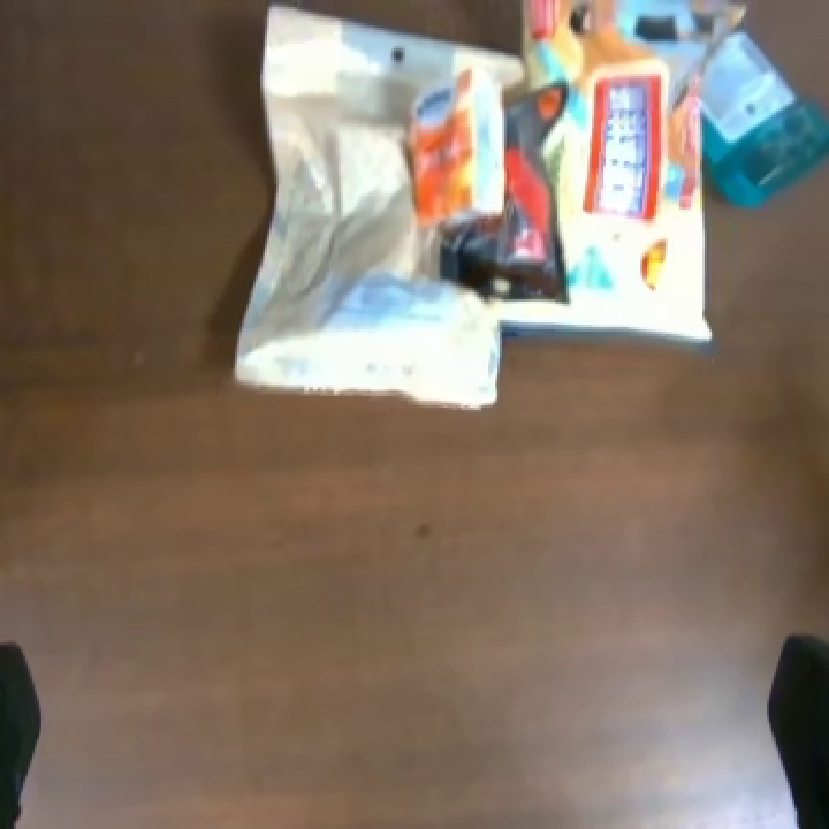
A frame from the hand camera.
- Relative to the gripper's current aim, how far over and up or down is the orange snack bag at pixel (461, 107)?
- Right 2.8 cm and up 4.5 cm.
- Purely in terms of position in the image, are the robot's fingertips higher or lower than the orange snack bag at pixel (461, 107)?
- Lower.
